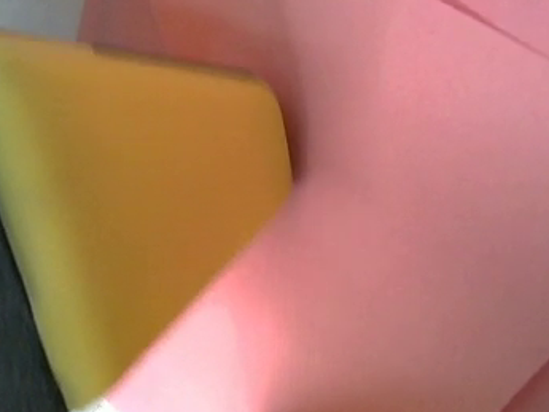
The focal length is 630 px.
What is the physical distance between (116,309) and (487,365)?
1.59 inches

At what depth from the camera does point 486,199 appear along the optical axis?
0.067 metres

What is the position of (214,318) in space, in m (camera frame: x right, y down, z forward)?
(-0.010, 0.018, 0.098)

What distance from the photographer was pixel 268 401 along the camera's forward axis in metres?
0.092

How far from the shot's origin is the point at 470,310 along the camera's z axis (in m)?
0.069

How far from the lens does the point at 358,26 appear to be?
0.075 meters

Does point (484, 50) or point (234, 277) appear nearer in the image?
point (484, 50)

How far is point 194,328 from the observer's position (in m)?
0.101

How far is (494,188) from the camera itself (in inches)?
2.61

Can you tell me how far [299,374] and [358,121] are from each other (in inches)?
1.41

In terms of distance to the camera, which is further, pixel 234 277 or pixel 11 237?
pixel 234 277

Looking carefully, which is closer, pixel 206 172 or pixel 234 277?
pixel 206 172

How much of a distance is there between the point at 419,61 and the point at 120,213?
1.44 inches

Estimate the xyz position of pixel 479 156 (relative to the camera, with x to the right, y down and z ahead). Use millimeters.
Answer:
(21, -5, 67)

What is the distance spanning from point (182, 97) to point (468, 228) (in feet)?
0.110

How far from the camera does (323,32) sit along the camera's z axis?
7.8cm

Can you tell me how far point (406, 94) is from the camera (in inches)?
2.83

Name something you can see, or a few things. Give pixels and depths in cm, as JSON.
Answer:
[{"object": "paper", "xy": [489, 261], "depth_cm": 6.8}]
